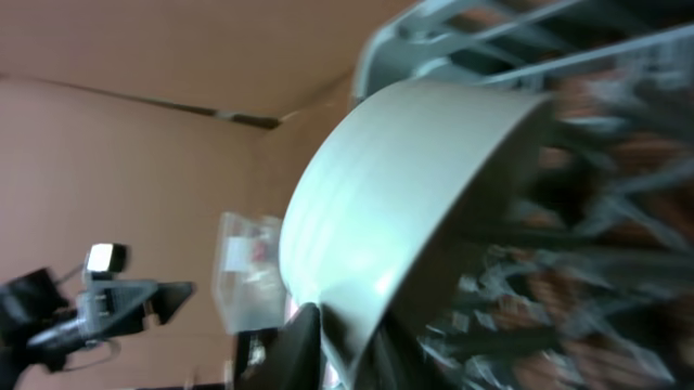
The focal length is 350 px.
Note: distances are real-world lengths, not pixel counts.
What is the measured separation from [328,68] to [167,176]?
0.726 m

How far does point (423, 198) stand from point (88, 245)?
1.119 meters

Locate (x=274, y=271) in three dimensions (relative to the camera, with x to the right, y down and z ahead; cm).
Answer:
(-11.3, 12.7, 57.5)

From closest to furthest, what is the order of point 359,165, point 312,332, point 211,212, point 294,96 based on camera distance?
point 312,332, point 359,165, point 294,96, point 211,212

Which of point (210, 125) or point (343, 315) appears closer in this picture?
point (343, 315)

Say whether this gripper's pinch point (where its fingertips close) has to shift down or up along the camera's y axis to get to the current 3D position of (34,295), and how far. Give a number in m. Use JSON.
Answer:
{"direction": "down", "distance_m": 0.098}

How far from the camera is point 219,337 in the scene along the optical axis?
1.089m

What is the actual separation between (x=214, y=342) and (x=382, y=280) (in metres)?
1.170

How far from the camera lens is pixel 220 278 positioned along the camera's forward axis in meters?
0.807

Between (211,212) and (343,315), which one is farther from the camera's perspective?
(211,212)

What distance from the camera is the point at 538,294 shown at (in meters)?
0.211

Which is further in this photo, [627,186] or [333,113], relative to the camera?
[333,113]

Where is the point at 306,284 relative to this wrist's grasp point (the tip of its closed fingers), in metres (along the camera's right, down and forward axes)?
(-0.011, -0.009, 0.006)

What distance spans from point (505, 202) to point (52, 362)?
1.949 feet

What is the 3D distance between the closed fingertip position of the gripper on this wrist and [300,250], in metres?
0.025

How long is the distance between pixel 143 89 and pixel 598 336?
35.99 inches

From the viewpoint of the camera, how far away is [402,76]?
23.0cm

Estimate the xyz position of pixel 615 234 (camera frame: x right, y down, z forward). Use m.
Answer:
(0.144, 0.022, 0.185)

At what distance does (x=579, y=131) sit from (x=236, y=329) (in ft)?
1.717

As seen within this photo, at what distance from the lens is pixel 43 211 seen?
35.17 inches

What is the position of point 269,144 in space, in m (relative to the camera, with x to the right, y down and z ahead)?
(-0.209, -0.138, 0.990)

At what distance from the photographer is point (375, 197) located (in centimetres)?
9.1

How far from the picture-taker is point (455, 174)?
81mm

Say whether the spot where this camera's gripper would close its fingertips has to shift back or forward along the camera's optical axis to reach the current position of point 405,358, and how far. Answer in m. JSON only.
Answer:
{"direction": "back", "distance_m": 0.031}

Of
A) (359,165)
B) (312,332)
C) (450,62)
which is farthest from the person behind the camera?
(450,62)

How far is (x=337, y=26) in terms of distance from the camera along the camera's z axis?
386 millimetres

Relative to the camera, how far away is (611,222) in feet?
0.590
